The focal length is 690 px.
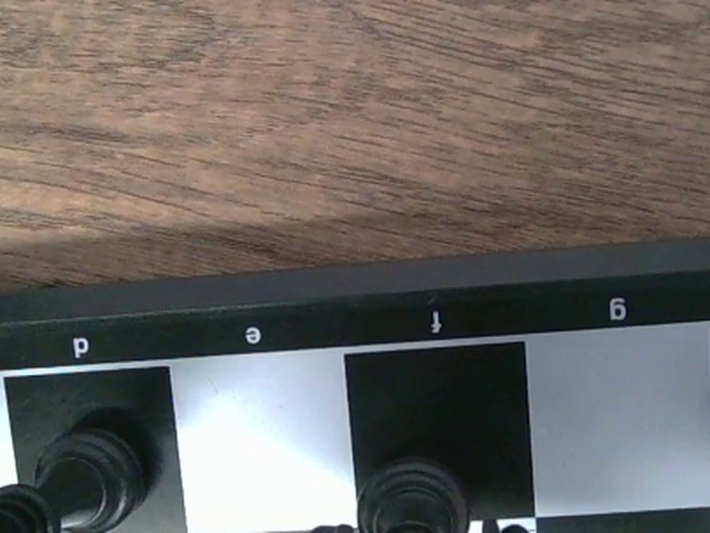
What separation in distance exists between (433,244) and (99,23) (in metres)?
0.080

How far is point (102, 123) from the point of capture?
0.469ft

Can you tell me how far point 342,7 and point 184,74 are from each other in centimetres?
3.4

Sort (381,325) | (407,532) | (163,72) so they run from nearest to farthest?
(407,532)
(381,325)
(163,72)

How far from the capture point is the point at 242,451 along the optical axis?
0.402 feet

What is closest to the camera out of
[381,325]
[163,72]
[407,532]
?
[407,532]

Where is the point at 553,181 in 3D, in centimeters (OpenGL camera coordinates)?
(3.8, 1.6, -13.2)

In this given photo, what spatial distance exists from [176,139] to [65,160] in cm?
2.3

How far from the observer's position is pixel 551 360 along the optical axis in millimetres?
115

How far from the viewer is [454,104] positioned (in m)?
0.134

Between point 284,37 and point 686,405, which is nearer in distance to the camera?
point 686,405

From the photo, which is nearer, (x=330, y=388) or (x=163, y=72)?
(x=330, y=388)

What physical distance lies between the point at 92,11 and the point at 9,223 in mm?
46

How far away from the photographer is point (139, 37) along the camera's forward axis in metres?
0.142

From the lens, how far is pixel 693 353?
0.112 metres

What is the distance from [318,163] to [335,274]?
0.027 m

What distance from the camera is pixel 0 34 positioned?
0.145 meters

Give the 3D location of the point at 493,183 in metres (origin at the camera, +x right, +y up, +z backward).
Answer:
(0.027, 0.016, -0.133)

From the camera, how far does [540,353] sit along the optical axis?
0.116 m

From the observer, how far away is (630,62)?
0.424ft

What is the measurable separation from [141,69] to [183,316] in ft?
0.172

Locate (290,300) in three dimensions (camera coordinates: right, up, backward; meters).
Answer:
(-0.011, -0.006, -0.121)
